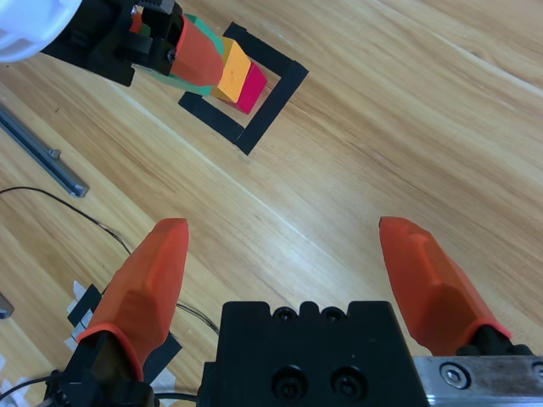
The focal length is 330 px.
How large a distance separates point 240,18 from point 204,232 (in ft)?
0.746

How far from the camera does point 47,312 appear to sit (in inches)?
15.79

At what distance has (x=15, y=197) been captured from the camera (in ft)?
1.375

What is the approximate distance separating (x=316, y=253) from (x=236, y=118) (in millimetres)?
160

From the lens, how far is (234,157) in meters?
0.343

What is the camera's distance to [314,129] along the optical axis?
0.322m

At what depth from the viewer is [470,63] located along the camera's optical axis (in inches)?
11.29

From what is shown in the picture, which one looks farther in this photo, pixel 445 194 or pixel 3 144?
pixel 3 144

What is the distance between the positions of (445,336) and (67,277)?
421 millimetres

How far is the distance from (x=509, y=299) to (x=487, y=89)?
0.180 metres

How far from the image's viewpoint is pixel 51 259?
0.402 meters

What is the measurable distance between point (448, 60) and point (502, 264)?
0.183 meters

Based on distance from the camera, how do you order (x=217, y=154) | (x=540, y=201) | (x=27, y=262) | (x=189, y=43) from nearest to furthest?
(x=189, y=43) → (x=540, y=201) → (x=217, y=154) → (x=27, y=262)

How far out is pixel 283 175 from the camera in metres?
0.329

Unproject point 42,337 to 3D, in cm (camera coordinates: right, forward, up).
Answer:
(-27.9, 40.2, -15.6)

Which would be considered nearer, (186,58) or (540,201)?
(186,58)

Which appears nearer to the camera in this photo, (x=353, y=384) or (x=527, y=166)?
(x=353, y=384)

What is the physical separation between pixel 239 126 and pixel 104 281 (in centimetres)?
23.5

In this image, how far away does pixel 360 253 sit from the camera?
30.8 centimetres

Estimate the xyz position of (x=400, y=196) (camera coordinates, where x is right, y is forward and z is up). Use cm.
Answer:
(11.6, 30.0, 1.3)

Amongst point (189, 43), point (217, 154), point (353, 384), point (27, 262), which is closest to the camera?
point (353, 384)

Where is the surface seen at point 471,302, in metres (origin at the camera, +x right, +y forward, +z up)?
(0.056, 0.092, -0.026)

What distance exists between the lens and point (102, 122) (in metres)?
0.387
